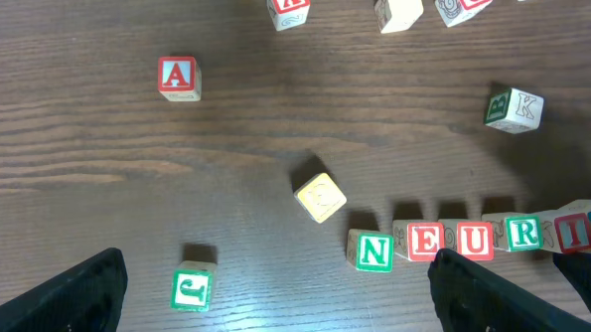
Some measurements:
(1) State whether the green cube located at [370, 248] appears left or right of the gripper. Tell me briefly.
Solution: Right, I think.
(2) Tell me whether the green block located at [523, 227] sits left of the fingers. Return a boolean.
Solution: False
(3) Determine if the end effector, advanced 60 millimetres along its pointing direction, would still be short of the green cube located at [370, 248]. Return a boolean.
Solution: True
(4) How far should you strafe to line up with the yellow cube located at [320, 197]? Tell me briefly.
Solution: 36 millimetres to the right.
(5) The yellow cube located at [320, 197]: how far in front of the fingers, along the direction the hand points? Tell me briefly.
Solution: 148 millimetres in the pointing direction.
(6) Give the along-axis distance from the fingertip plane to the green block located at [523, 227]. Tell me briefly.
Solution: 137 millimetres.
